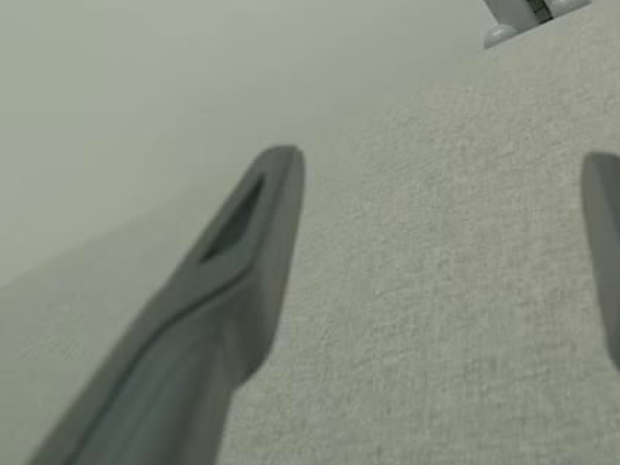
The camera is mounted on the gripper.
point (253, 5) camera depth = 74.0 cm.
straight-line distance point (448, 322) to point (253, 5) = 56.9 cm.
point (0, 328) observed depth = 57.8 cm.
point (428, 146) ↔ point (0, 328) distance = 37.7 cm.
point (343, 277) depth estimate = 31.4 cm.
point (428, 146) camera distance = 35.1 cm.
point (427, 179) camera range = 32.6 cm.
point (448, 322) observed depth = 25.1 cm.
